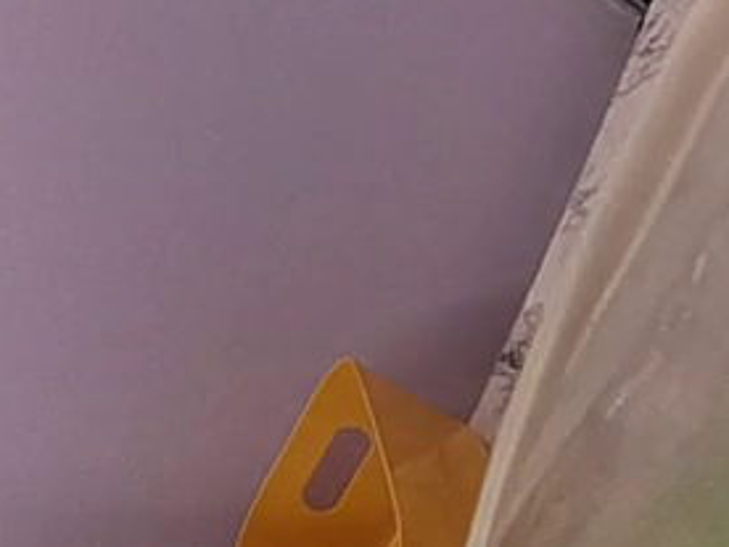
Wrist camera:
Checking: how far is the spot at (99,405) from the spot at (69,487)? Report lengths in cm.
7 cm
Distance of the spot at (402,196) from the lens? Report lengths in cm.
77 cm
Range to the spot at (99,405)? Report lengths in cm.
71 cm
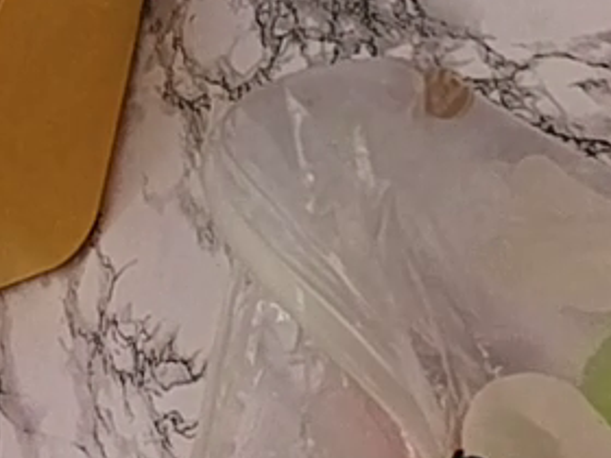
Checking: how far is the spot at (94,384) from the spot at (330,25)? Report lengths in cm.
23 cm
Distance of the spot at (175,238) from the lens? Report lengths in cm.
39 cm
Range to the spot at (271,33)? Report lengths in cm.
42 cm
